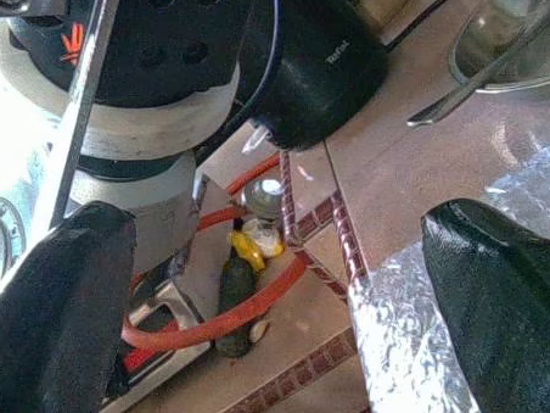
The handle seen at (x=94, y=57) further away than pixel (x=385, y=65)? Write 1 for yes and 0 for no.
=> 0
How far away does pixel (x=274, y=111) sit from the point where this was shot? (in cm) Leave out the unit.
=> 48.0
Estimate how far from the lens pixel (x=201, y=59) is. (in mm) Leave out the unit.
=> 109
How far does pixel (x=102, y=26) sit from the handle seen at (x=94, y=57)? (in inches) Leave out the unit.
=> 0.3
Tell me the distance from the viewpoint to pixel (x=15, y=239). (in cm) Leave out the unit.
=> 17.8
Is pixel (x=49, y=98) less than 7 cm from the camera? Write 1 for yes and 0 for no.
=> 0
